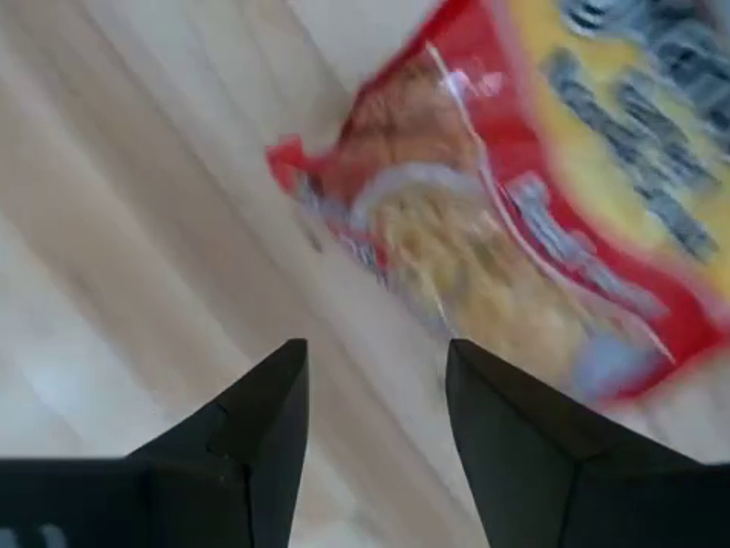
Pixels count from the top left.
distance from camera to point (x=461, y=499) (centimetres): 20.3
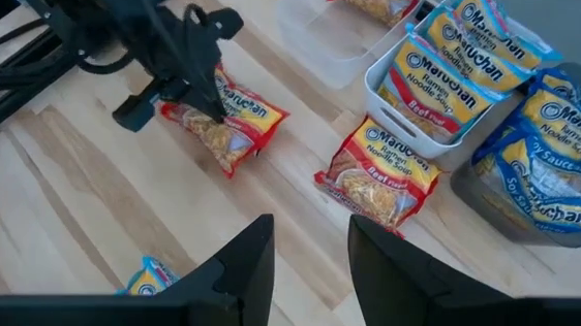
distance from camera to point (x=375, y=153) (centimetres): 43.9
